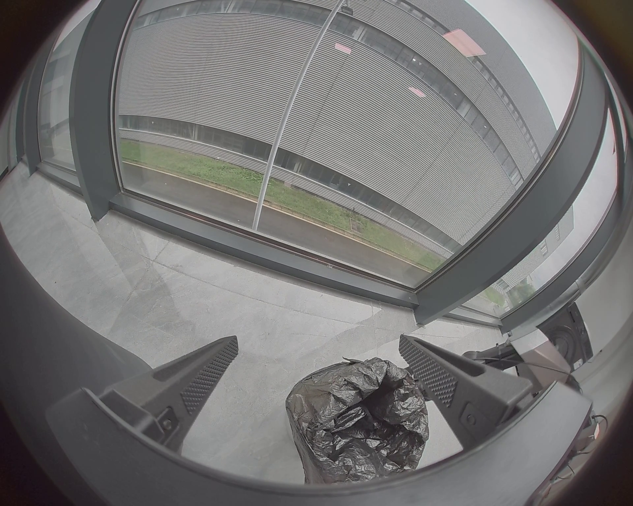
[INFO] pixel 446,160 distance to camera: 0.366 metres
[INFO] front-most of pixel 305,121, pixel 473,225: pixel 305,121
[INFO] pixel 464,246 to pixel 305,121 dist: 0.722 metres
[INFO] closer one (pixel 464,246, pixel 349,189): pixel 349,189
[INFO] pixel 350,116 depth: 0.326 metres
